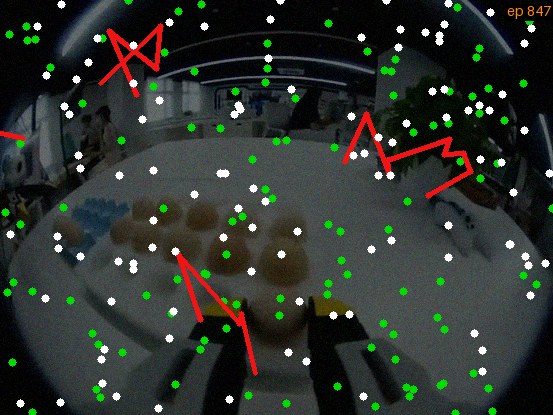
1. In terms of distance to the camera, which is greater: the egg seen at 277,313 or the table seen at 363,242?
The table.
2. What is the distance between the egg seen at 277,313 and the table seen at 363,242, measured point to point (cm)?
18.6 cm.
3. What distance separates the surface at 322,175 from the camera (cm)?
44.6 cm.
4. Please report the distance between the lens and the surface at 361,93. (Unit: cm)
369.0 cm.
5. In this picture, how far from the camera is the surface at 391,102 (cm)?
222.5 cm.
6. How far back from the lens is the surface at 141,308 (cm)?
10.4 cm.
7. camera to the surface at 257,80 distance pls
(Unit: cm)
460.6 cm.
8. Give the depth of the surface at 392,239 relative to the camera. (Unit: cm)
24.1 cm.
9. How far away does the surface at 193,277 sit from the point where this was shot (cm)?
14.0 cm.
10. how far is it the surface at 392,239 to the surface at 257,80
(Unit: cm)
614.6 cm.
